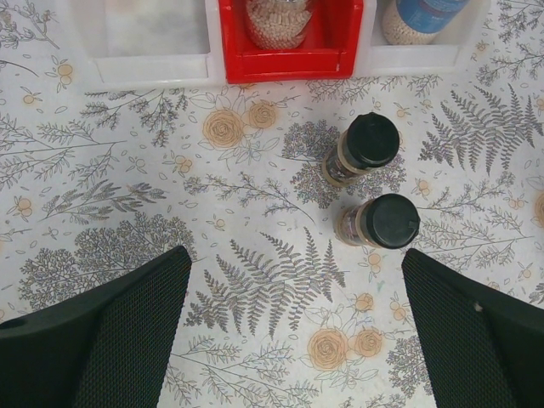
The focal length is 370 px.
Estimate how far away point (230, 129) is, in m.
0.362
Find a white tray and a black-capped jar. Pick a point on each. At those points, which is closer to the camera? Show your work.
White tray: pixel (146, 42), depth: about 35.5 cm
Black-capped jar: pixel (365, 150), depth: about 26.7 cm
Compare the depths: 26.7 < 35.5
Closer to the camera: black-capped jar
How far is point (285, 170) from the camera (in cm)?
36.5
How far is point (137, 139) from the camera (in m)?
0.347
